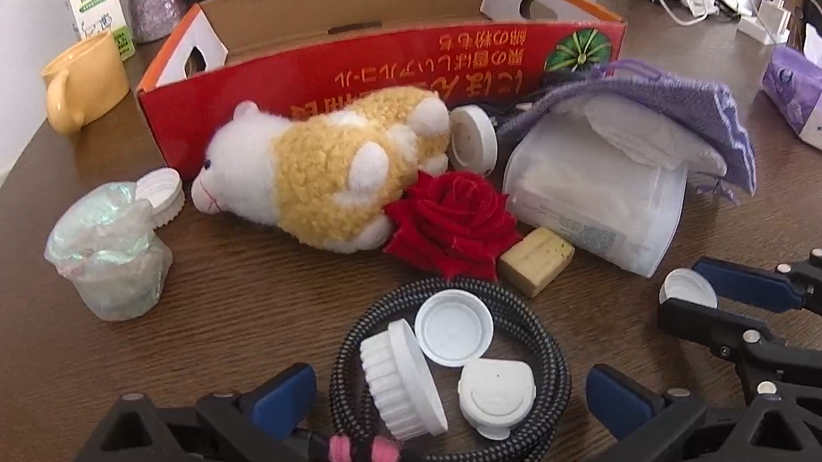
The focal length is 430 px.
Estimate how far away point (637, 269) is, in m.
0.188
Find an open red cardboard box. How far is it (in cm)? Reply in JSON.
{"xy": [364, 67], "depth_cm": 22.3}
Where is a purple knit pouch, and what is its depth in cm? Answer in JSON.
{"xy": [671, 101], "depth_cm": 15.1}
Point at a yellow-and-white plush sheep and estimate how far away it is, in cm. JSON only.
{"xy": [330, 163], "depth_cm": 15.8}
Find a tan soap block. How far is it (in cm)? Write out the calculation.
Pixel: (534, 254)
Edges: (517, 243), (554, 279)
Size in pixels = √((554 − 517)² + (279 − 243)²) = 52 px
Actual size ≈ 2.3 cm
Distance = focal length × actual size / size in pixels = 430 × 2.3 / 52 = 19.0 cm
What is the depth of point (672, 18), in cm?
52.5
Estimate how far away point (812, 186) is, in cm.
26.7
